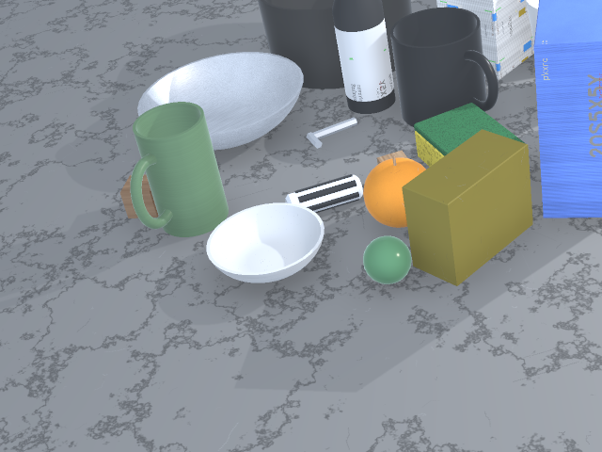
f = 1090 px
At what distance from the camera does the ball at (387, 260) appear?
1) 87.9 centimeters
2) 160.9 centimeters
3) 294.6 centimeters
4) 48.0 centimeters
Answer: 1
Pick the farther one: the hex key at (329, 131) or point (47, 306).
1) point (47, 306)
2) the hex key at (329, 131)
Answer: 2
How far does the camera sit from the bowl at (232, 93)?
1) 120.6 centimeters
2) 233.4 centimeters
3) 62.4 centimeters
4) 451.5 centimeters
Answer: 1
Estimate the distance between the camera and point (288, 83).
1) 77.4 centimeters
2) 176.6 centimeters
3) 116.9 centimeters
Answer: 3
I'd like the distance from the camera to point (3, 77).
1) 73.1 centimeters
2) 20.8 centimeters
3) 39.0 centimeters
4) 137.0 centimeters
Answer: 4
Distance of the bowl at (232, 93) relative to point (214, 205)?
1) 23.7 centimeters
2) 49.6 centimeters
Answer: 1
